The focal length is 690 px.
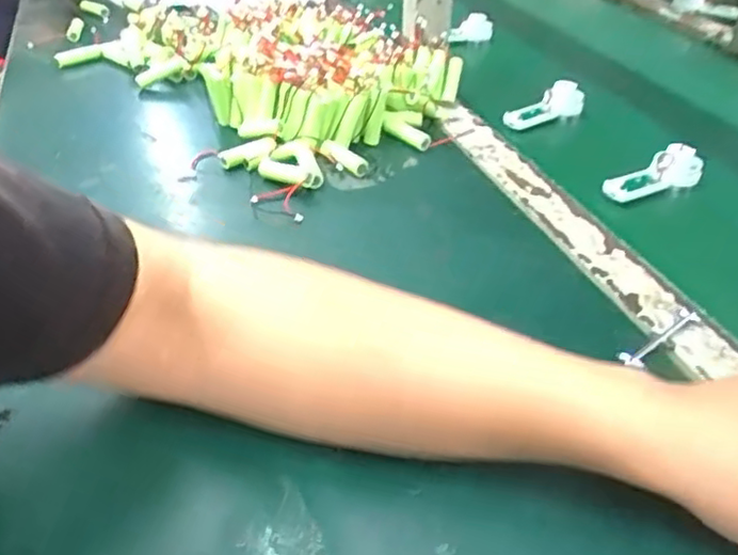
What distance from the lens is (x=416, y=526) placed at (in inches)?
12.22

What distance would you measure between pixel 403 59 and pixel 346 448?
0.431m

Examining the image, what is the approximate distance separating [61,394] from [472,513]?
0.724 feet

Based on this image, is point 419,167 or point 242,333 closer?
point 242,333

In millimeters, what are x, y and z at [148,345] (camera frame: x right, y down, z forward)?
(-100, 31, 316)

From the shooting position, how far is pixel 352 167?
0.569 m

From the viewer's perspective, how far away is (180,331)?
318mm

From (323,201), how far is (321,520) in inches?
11.53

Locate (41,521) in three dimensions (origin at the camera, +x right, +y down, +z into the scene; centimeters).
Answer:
(-14.8, 11.0, 31.2)

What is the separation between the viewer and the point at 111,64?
0.760 meters

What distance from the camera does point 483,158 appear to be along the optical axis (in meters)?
0.619

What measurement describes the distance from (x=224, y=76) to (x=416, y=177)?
19.7cm

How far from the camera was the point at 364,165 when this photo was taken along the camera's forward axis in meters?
0.561

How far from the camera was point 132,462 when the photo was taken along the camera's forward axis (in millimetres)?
339

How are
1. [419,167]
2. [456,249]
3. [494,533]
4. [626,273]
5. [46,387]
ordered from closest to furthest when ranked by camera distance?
[494,533] < [46,387] < [626,273] < [456,249] < [419,167]

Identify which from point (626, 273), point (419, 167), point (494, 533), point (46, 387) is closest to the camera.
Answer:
point (494, 533)

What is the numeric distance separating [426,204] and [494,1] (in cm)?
72.3

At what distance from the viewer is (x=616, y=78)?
2.975 feet

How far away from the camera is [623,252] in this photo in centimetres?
49.9

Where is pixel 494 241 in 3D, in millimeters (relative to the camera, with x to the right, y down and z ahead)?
(93, -27, 515)

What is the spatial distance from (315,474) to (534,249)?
249mm

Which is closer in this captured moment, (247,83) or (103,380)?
(103,380)
